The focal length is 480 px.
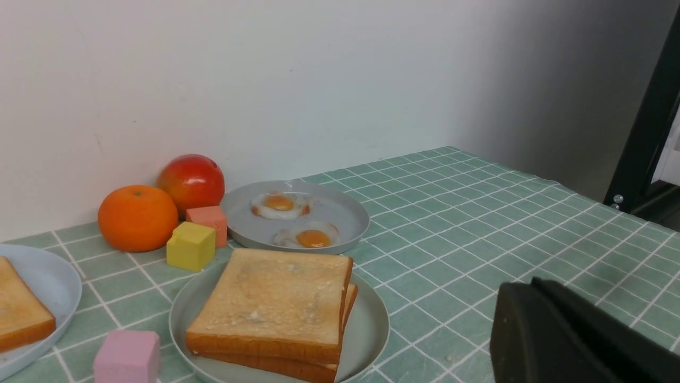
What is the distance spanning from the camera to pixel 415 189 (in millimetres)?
805

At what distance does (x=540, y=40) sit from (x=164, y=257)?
0.938m

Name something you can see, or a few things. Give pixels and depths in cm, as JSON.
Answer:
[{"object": "toast plate", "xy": [52, 282], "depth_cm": 43.9}]

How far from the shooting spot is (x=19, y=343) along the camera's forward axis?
361mm

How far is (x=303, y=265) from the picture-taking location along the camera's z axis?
17.51 inches

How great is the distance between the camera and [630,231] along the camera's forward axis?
29.26 inches

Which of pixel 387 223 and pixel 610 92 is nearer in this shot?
pixel 387 223

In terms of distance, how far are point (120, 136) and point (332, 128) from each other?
1.050 feet

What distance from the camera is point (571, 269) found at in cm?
61.3

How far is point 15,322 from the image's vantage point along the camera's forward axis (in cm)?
36.1

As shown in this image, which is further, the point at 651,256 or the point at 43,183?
the point at 651,256

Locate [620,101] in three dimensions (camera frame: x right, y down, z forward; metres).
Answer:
(0.893, -0.308, 1.556)

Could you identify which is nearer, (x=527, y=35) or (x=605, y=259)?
(x=605, y=259)

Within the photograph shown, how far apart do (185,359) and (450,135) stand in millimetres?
755

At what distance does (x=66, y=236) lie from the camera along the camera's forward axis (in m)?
0.529

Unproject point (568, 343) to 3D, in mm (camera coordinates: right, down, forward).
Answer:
(42, 27, 90)

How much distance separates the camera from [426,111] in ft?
2.976

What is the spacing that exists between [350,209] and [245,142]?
17.2cm
